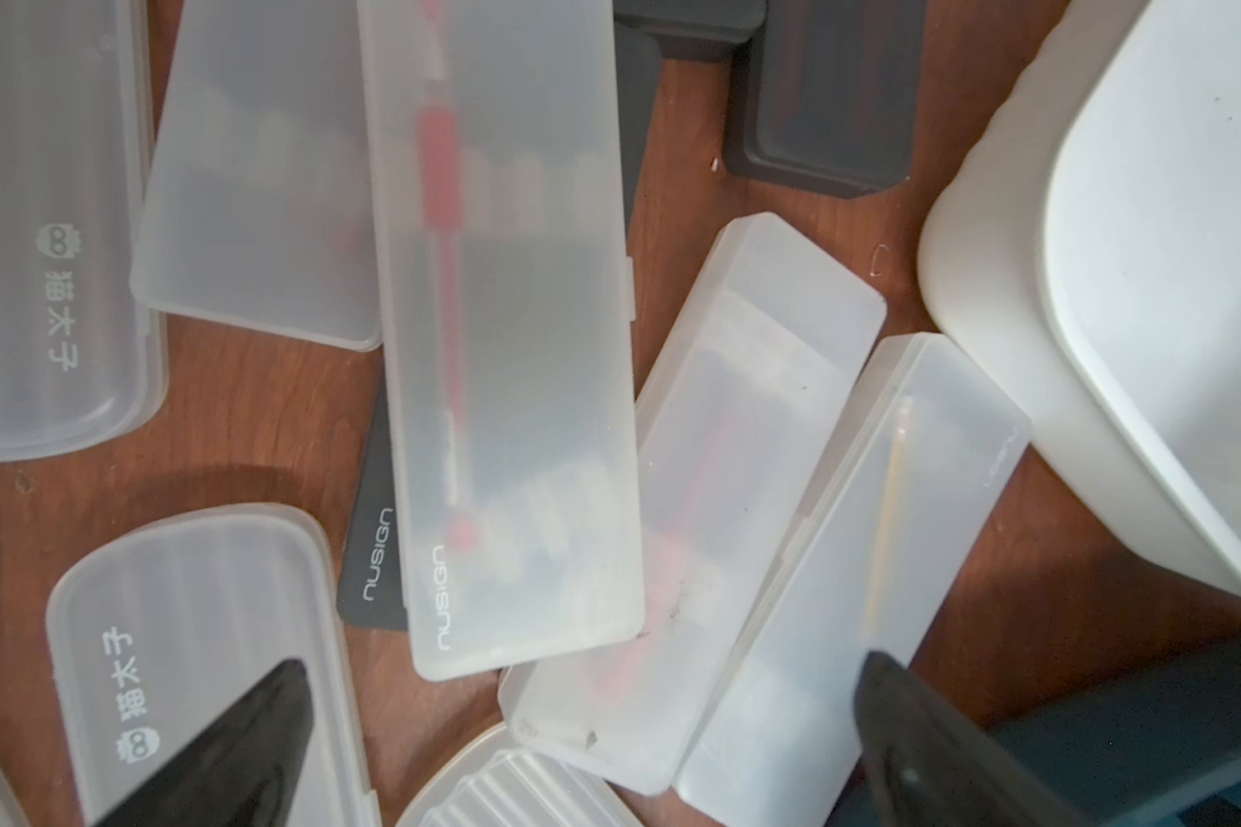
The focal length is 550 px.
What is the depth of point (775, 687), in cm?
22.1
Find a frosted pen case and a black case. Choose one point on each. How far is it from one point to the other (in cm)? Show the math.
Frosted pen case: pixel (503, 295), depth ≈ 16.1 cm
Black case: pixel (373, 559), depth ≈ 17.2 cm
Gap in the image plane ≈ 8.6 cm
Depth gap = 17.2 - 16.1 = 1.1 cm
Distance = √(gap in the image plane² + depth gap²) = √(8.6² + 1.1²) = 8.7 cm
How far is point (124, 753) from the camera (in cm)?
16.3
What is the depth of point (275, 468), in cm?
18.9
